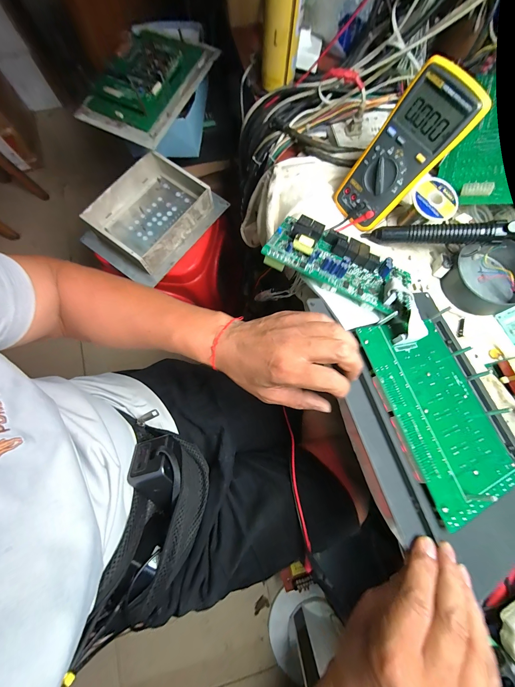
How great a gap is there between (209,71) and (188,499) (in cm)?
89.3

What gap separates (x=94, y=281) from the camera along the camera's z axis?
0.285m

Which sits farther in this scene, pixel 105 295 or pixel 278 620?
pixel 278 620

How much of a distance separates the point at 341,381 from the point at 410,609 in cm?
16.6

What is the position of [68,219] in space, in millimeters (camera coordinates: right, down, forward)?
(-880, -577, 1205)

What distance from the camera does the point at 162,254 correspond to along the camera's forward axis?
0.591 metres

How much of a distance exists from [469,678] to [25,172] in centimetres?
175.6

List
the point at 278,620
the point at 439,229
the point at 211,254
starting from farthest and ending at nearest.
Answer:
the point at 278,620
the point at 211,254
the point at 439,229

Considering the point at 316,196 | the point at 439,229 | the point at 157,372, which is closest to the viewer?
the point at 439,229

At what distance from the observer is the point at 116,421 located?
1.121 feet

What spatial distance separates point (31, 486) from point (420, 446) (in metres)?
0.340

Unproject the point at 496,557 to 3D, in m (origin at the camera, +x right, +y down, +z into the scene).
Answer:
(0.237, 0.211, 0.257)

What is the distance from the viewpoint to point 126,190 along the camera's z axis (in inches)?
23.86

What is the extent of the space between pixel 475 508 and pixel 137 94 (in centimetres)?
89.3

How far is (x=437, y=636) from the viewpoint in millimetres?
177

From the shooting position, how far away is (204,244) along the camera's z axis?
0.629 metres

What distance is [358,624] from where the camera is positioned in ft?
0.698

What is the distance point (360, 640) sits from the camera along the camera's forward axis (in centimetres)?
20.0

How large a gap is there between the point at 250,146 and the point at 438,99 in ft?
1.058

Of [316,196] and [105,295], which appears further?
[316,196]

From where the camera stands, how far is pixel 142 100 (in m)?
0.560

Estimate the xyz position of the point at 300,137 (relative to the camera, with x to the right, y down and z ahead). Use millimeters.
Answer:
(73, -354, 446)
